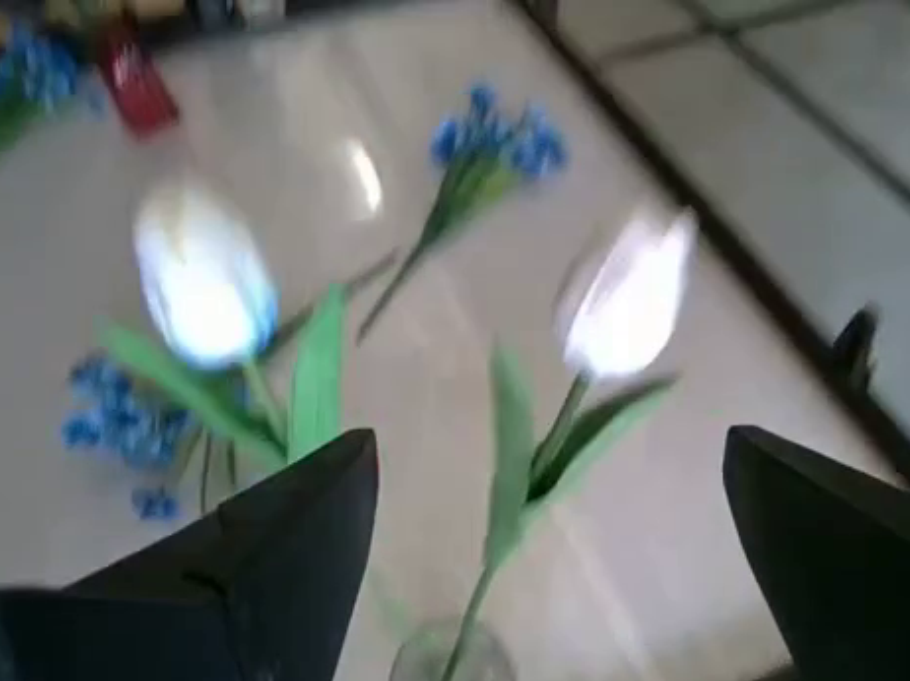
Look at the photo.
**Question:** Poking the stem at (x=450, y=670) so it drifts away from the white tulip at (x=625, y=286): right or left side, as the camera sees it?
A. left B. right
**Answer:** B

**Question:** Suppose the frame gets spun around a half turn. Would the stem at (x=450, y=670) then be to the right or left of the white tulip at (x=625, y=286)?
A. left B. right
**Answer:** B

